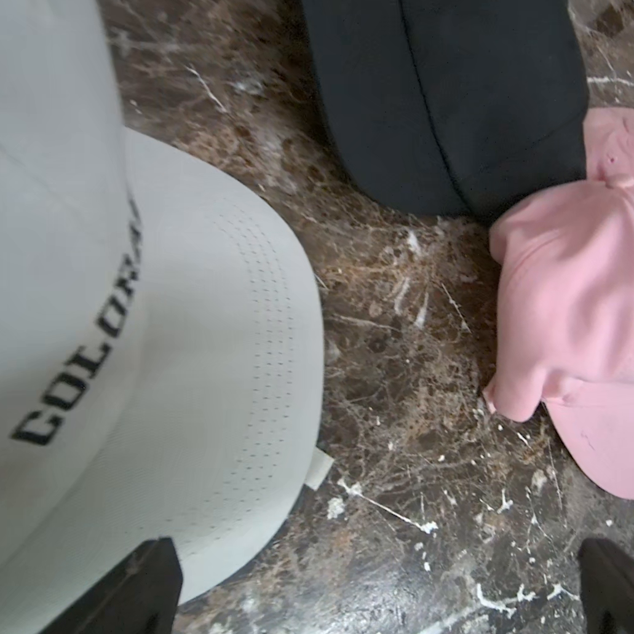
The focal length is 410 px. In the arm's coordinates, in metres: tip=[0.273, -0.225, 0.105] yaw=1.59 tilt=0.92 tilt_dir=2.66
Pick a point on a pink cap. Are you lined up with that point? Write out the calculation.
Pink cap: at (608, 252)
Where the gripper would land, going straight down: (259, 517)
Error right in the image ≈ 0.150 m
Error up in the image ≈ 0.117 m
Image right, in the arm's axes = (cos(yaw), sin(yaw)) = (cos(1.59), sin(1.59)) = (-0.019, 1.000)
Image up, in the arm's axes = (-sin(yaw), cos(yaw)) = (-1.000, -0.019)
Move = error right × image right + error up × image up = 0.150 × (-0.019, 1.000) + 0.117 × (-1.000, -0.019) = (-0.120, 0.148) m
New position = tip + move = (0.273, -0.225) + (-0.120, 0.148) = (0.153, -0.077) m
Length of the move = √((-0.120)² + 0.148²) = 0.191 m
Lined up (within 0.02 m)? 0.191 ≥ 0.02, so no
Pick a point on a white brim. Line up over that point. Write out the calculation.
White brim: at (194, 475)
Where the gripper would land, going straight down: (259, 517)
Error right in the image ≈ -0.028 m
Error up in the image ≈ 0.016 m
Image right, in the arm's axes = (cos(yaw), sin(yaw)) = (cos(1.59), sin(1.59)) = (-0.019, 1.000)
Image up, in the arm's axes = (-sin(yaw), cos(yaw)) = (-1.000, -0.019)
Move = error right × image right + error up × image up = -0.028 × (-0.019, 1.000) + 0.016 × (-1.000, -0.019) = (-0.015, -0.028) m
New position = tip + move = (0.273, -0.225) + (-0.015, -0.028) = (0.258, -0.253) m
Length of the move = √((-0.015)² + (-0.028)²) = 0.032 m
Lined up to begin with (within 0.02 m)? 0.032 ≥ 0.02, so no
